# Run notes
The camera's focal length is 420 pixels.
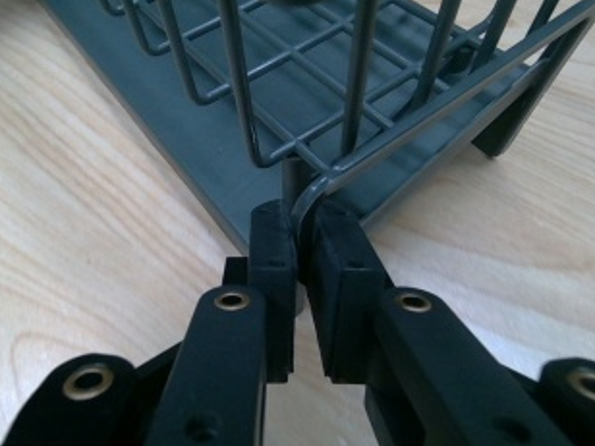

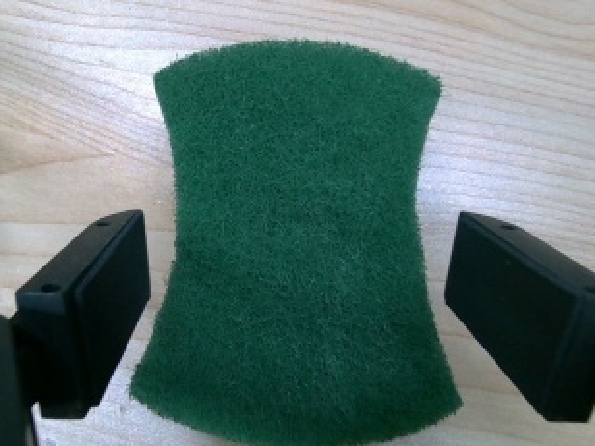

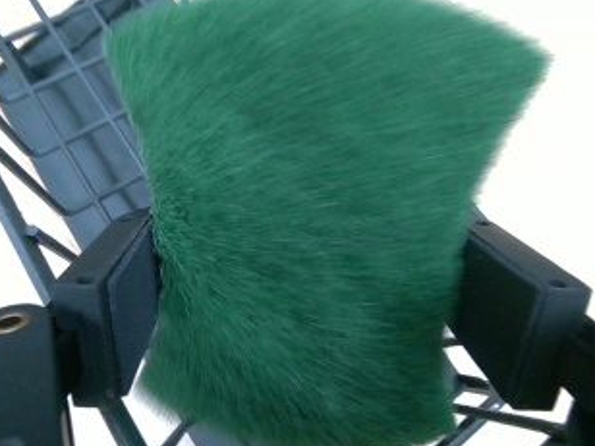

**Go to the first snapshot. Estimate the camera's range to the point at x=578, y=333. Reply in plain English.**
The depth is 12.2cm.

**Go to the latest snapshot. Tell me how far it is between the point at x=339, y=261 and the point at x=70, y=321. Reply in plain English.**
It comes to 4.7cm.

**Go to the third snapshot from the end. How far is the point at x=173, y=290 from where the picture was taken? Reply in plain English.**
About 12.8cm.

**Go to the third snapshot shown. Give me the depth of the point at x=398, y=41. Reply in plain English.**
Roughly 7.2cm.

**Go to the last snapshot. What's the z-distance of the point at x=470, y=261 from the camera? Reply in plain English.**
I'd say 8.4cm.

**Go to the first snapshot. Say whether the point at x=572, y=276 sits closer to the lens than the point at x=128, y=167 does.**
Yes.

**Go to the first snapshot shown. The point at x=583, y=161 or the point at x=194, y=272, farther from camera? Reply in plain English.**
I think the point at x=583, y=161.

